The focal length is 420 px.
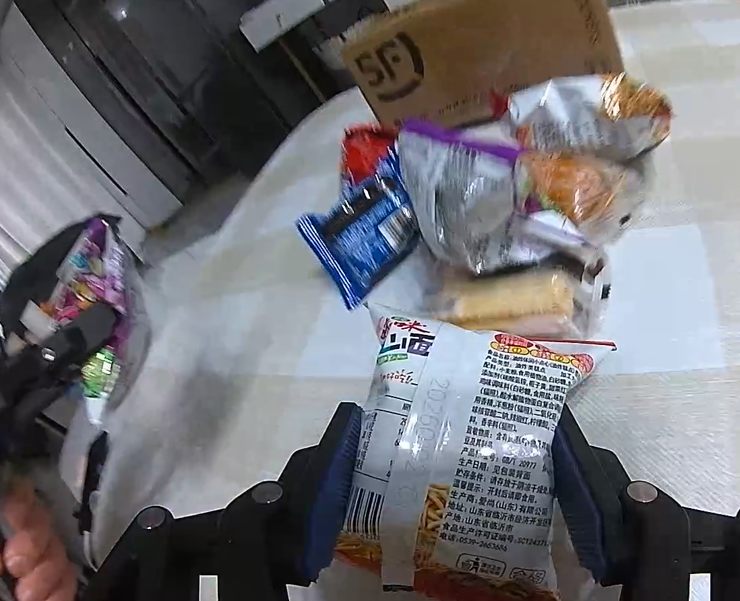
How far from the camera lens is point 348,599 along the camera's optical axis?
14.5cm

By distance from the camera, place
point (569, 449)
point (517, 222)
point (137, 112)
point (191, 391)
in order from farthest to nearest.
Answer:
point (137, 112) > point (191, 391) > point (517, 222) > point (569, 449)

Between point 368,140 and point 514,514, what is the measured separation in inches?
8.18

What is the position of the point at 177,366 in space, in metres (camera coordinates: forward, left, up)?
(0.369, 0.189, -0.062)

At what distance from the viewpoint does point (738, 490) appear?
0.082 m

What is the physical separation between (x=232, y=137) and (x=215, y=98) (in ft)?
0.844

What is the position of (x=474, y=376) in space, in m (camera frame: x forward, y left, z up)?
(0.114, -0.029, -0.022)

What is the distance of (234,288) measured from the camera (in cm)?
38.4

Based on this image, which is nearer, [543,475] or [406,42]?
[543,475]

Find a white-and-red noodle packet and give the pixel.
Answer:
(468, 438)

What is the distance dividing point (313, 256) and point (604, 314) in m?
0.227

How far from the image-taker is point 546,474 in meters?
0.096

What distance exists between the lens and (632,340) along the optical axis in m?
0.136

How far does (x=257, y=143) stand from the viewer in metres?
2.026

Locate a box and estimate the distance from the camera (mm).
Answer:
(480,41), 229 mm

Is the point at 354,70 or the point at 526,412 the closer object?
the point at 526,412

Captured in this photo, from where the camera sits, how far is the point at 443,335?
0.125 m

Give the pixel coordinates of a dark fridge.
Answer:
(118, 47)

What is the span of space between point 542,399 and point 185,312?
1.354 ft

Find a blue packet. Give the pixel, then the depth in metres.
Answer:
(366, 235), 0.235 metres

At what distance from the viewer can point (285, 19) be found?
53.41 inches
